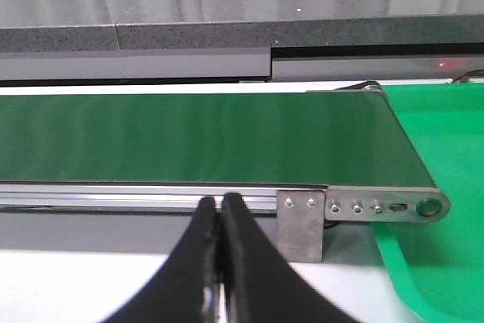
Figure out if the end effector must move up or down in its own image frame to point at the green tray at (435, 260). down
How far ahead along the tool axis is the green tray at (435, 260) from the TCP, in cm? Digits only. 14
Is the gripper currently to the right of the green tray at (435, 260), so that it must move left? nope
